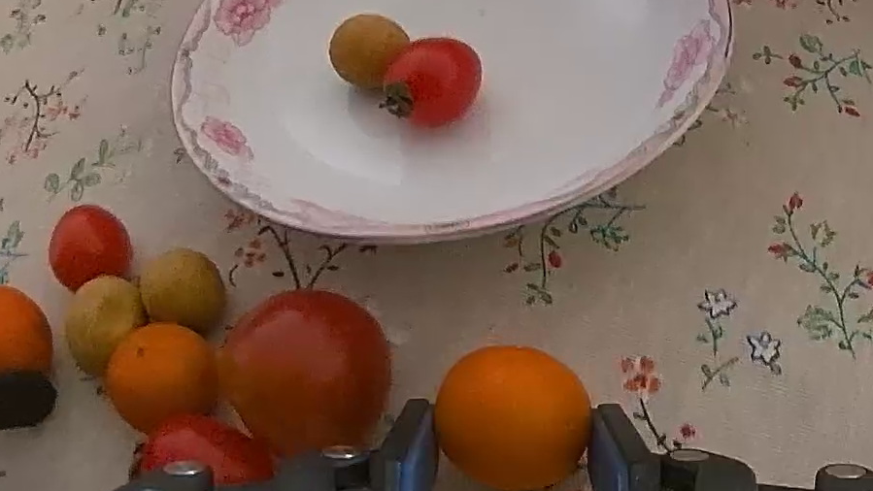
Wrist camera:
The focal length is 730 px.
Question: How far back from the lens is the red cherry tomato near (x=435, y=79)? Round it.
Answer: 21 cm.

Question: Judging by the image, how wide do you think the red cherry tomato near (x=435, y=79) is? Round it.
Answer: 3 cm.

